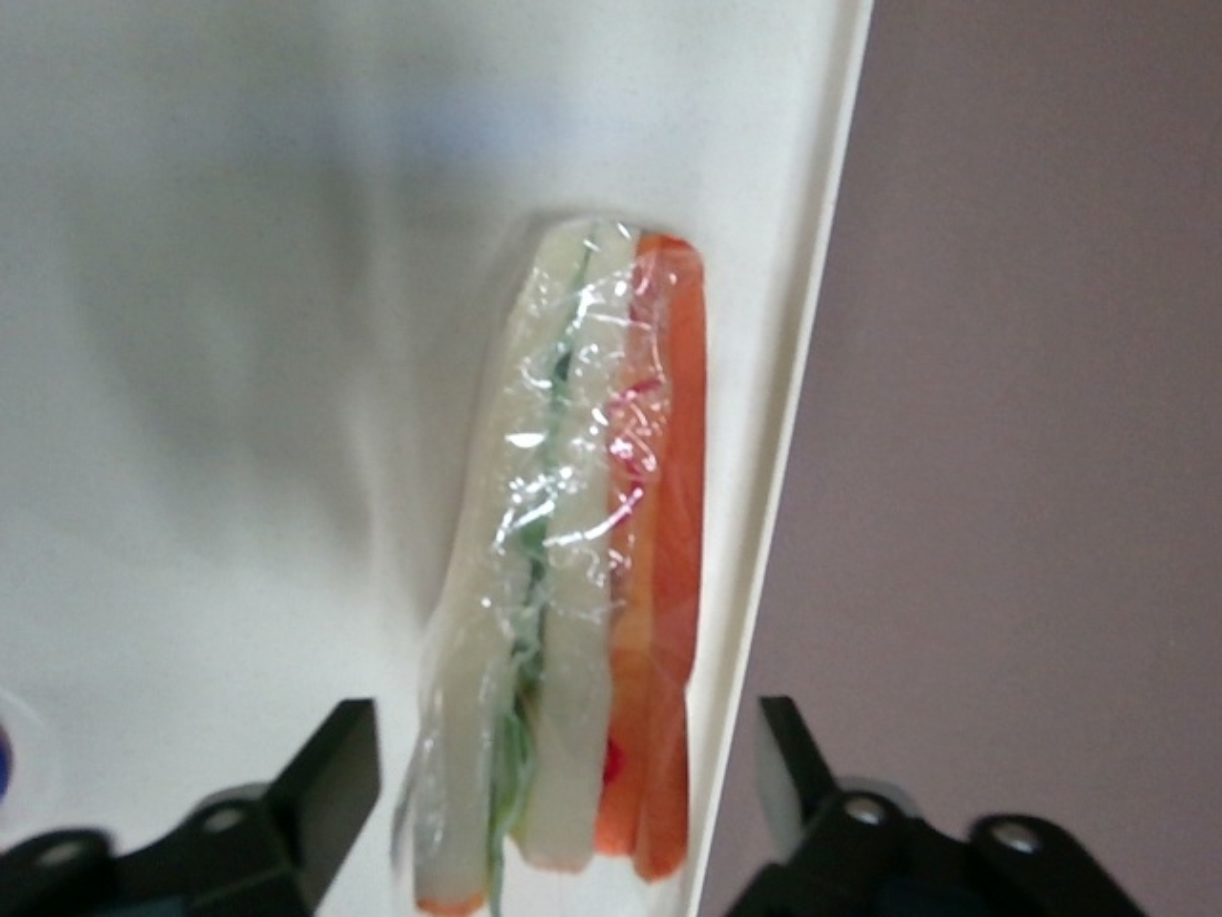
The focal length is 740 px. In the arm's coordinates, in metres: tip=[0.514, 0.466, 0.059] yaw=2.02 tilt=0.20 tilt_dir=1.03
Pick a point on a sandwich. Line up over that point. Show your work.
Sandwich: at (585, 574)
Spot straight below the gripper: (571, 692)
Gap right in the picture ≈ 0.005 m
Gap up in the picture ≈ 0.023 m
Picture right, in the arm's axes = (cos(yaw), sin(yaw)) = (cos(2.02), sin(2.02)) = (-0.434, 0.901)
Picture up, in the arm's axes = (-sin(yaw), cos(yaw)) = (-0.901, -0.434)
Move = gap right × picture right + gap up × picture up = 0.005 × (-0.434, 0.901) + 0.023 × (-0.901, -0.434) = (-0.023, -0.005) m
Goal = tip + move = (0.514, 0.466) + (-0.023, -0.005) = (0.491, 0.461) m
Distance to move = √((-0.023)² + (-0.005)²) = 0.024 m
Lined up to begin with (within 0.02 m)? 0.024 ≥ 0.02, so no
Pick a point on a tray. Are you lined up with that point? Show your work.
Tray: at (231, 384)
Spot straight below the gripper: (571, 692)
Gap right in the picture ≈ -0.084 m
Gap up in the picture ≈ 0.061 m
Picture right, in the arm's axes = (cos(yaw), sin(yaw)) = (cos(2.02), sin(2.02)) = (-0.434, 0.901)
Picture up, in the arm's axes = (-sin(yaw), cos(yaw)) = (-0.901, -0.434)
Move = gap right × picture right + gap up × picture up = -0.084 × (-0.434, 0.901) + 0.061 × (-0.901, -0.434) = (-0.019, -0.102) m
Goal = tip + move = (0.514, 0.466) + (-0.019, -0.102) = (0.495, 0.364) m
Distance to move = √((-0.019)² + (-0.102)²) = 0.104 m
Lined up (within 0.02 m)? 0.104 ≥ 0.02, so no
